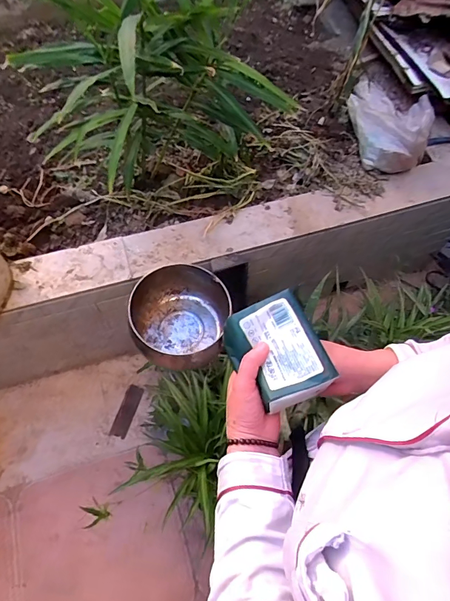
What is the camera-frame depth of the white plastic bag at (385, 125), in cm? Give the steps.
Opposite edges: (367, 77), (367, 169)
Real size across the view ≈ 29.3 cm
Apparent size = 169 - 77 = 92 px
Focal length ≈ 390 px
Depth = focal length * real size / apparent size = 390 * 29.3 / 92 = 124.2 cm
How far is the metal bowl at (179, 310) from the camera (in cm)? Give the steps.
Opposite edges: (179, 264), (179, 370)
Real size across the view ≈ 15.8 cm
Apparent size = 370 - 264 = 106 px
Depth = focal length * real size / apparent size = 390 * 15.8 / 106 = 58.1 cm
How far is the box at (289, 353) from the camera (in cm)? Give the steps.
Opposite edges: (250, 306), (303, 401)
Real size across the view ≈ 12.8 cm
Apparent size = sqrt((303 - 250)^2 + (401 - 306)^2) = 109 px
Depth = focal length * real size / apparent size = 390 * 12.8 / 109 = 45.8 cm
